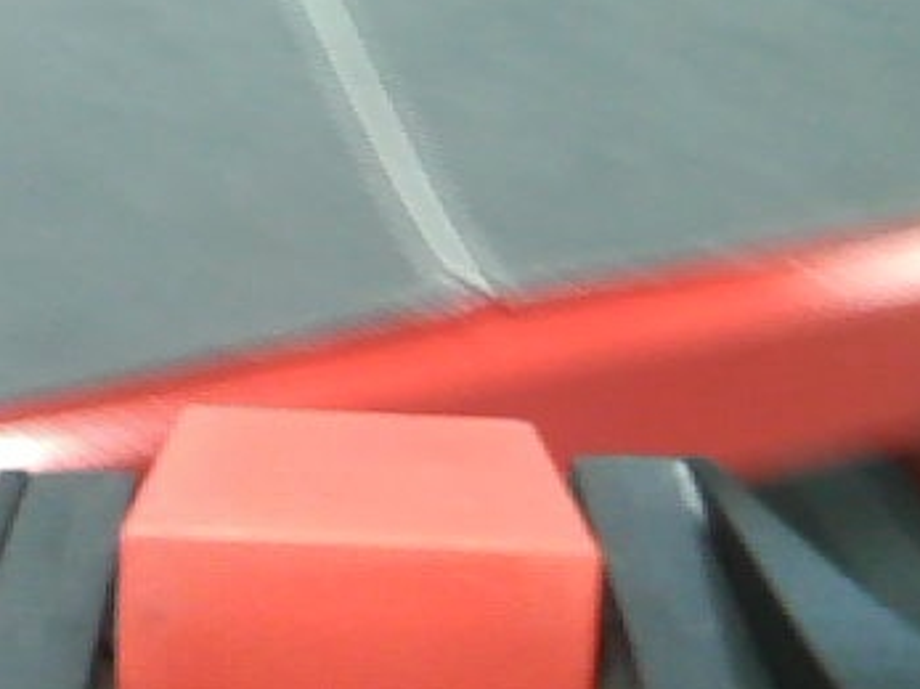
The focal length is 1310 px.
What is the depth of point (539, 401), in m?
0.520
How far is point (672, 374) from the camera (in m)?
0.529
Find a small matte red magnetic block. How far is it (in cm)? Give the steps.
Position in the image: (364, 594)
Edges: (117, 641), (595, 641)
Apparent size = 595 - 117 = 478 px
Real size ~ 3.3 cm
Depth = focal length * real size / apparent size = 1310 * 3.3 / 478 = 9.0 cm
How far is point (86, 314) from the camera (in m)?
0.533
